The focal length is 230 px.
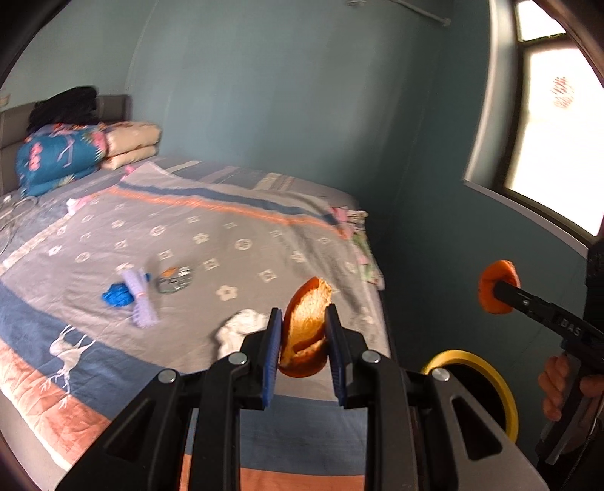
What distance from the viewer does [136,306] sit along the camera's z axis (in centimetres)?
34.4

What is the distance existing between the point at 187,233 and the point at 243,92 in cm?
141.7

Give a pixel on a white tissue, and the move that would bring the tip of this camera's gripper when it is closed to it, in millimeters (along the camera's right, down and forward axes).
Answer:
(241, 328), offset (-108, 95, 261)

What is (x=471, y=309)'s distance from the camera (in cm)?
61.4

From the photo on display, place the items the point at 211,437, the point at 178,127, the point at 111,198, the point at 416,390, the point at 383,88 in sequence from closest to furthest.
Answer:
1. the point at 211,437
2. the point at 416,390
3. the point at 111,198
4. the point at 383,88
5. the point at 178,127

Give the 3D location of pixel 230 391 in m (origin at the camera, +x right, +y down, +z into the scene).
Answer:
(-0.022, 0.041, 0.060)

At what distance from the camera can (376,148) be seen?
150.6cm

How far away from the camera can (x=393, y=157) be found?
1.515 metres

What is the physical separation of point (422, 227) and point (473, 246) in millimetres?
480

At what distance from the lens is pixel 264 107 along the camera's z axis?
1457 mm

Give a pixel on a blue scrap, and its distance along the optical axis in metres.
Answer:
(116, 295), 0.346 metres

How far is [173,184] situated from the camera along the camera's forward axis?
34.92 inches

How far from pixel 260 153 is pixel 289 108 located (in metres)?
0.413

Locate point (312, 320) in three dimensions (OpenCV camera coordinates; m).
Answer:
(0.005, 0.032, 0.112)

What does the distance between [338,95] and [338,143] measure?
37.4 centimetres

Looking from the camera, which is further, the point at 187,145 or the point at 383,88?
the point at 187,145

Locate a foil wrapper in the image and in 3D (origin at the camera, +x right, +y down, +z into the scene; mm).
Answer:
[174, 281], at (-265, 53, 428)

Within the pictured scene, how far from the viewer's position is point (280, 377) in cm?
33.7

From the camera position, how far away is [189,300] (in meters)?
0.438

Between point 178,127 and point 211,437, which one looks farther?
point 178,127

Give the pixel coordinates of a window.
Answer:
(547, 132)
